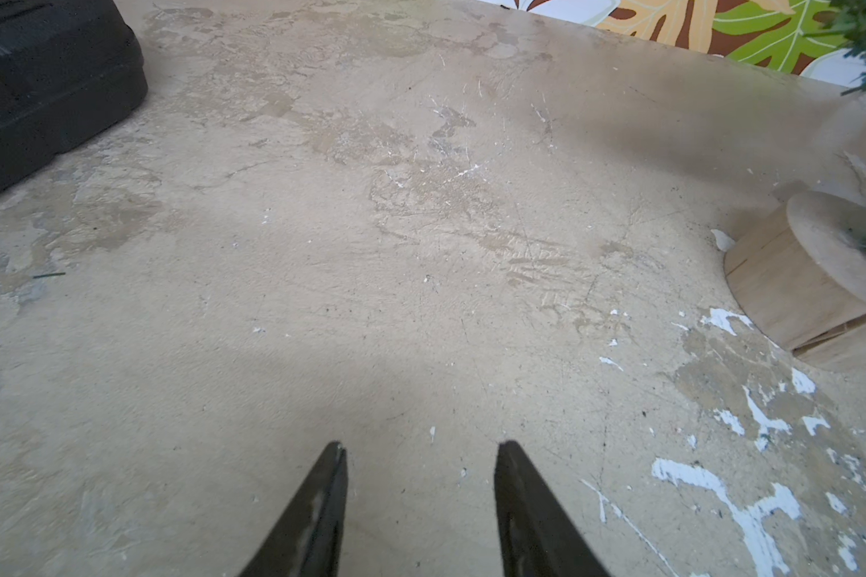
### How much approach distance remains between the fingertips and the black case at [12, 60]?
14.4 centimeters

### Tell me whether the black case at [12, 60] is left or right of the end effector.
left

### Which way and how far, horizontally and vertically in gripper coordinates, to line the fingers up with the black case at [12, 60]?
left: 20.1 centimeters, up: 8.0 centimeters

